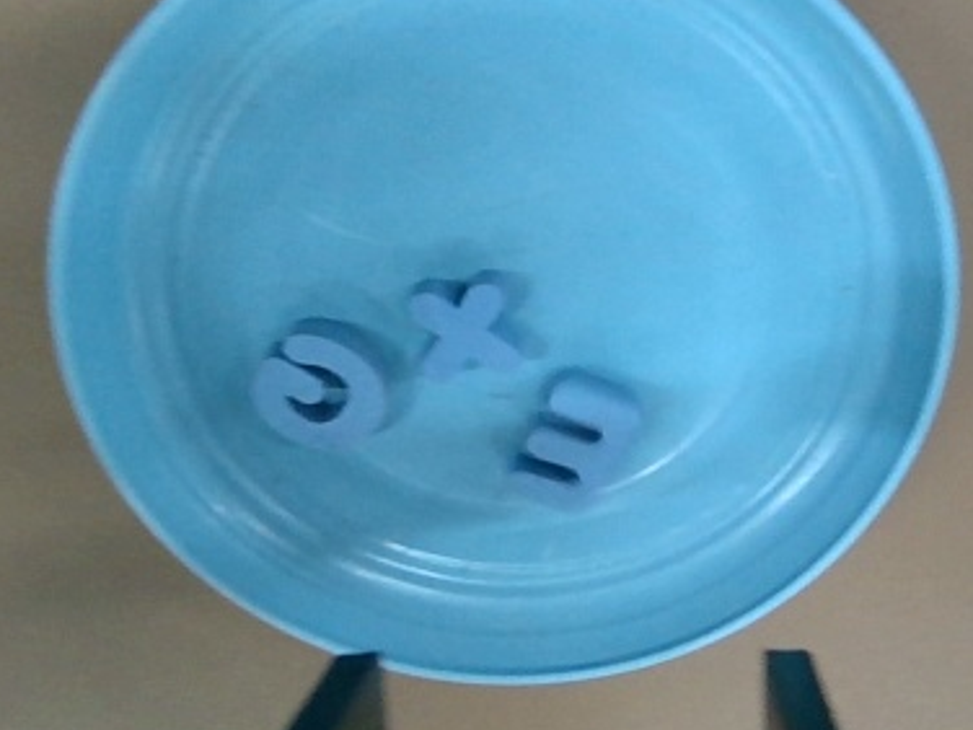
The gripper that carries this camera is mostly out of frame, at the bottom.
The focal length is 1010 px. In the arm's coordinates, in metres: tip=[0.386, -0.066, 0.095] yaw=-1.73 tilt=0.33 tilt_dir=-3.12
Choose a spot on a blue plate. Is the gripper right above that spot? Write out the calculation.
Blue plate: pixel (141, 174)
Spot straight below the gripper: (565, 412)
Offset right in the image ≈ -0.085 m
Offset up in the image ≈ 0.065 m
Image right, in the arm's axes = (cos(yaw), sin(yaw)) = (cos(-1.73), sin(-1.73)) = (-0.159, -0.987)
Image up, in the arm's axes = (-sin(yaw), cos(yaw)) = (0.987, -0.159)
Move = offset right × image right + offset up × image up = -0.085 × (-0.159, -0.987) + 0.065 × (0.987, -0.159) = (0.078, 0.074) m
New position = tip + move = (0.386, -0.066) + (0.078, 0.074) = (0.464, 0.008) m
Length of the move = √(0.078² + 0.074²) = 0.108 m
Lined up (within 0.02 m)? 0.108 ≥ 0.02, so no
